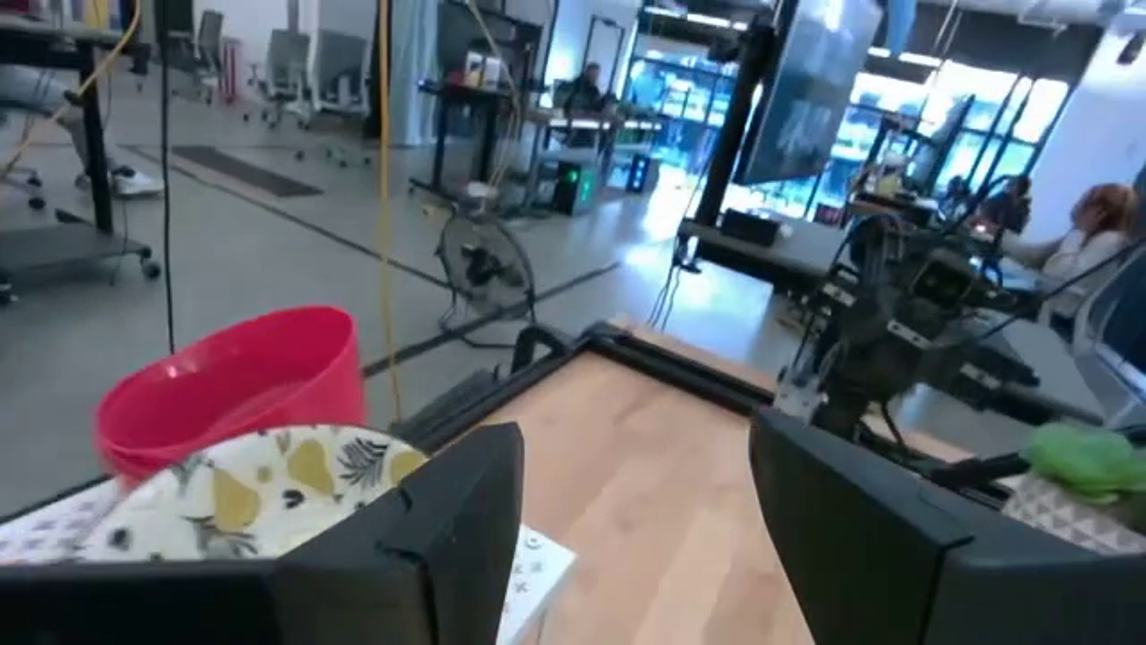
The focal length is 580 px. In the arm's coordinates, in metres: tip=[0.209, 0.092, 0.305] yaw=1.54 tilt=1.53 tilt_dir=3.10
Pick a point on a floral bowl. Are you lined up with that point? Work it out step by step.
Floral bowl: at (271, 491)
Spot straight below the gripper: below the image
Offset right in the image ~ -0.110 m
Offset up in the image ~ 0.093 m
Image right, in the arm's axes = (cos(yaw), sin(yaw)) = (cos(1.54), sin(1.54)) = (0.031, 1.000)
Image up, in the arm's axes = (-sin(yaw), cos(yaw)) = (-1.000, 0.031)
Move = offset right * image right + offset up * image up = -0.110 * (0.031, 1.000) + 0.093 * (-1.000, 0.031) = (-0.096, -0.107) m
New position = tip + move = (0.209, 0.092) + (-0.096, -0.107) = (0.113, -0.015) m
Length of the move = sqrt((-0.096)**2 + (-0.107)**2) = 0.144 m
Lined up (within 0.02 m)? 0.144 >= 0.02, so no
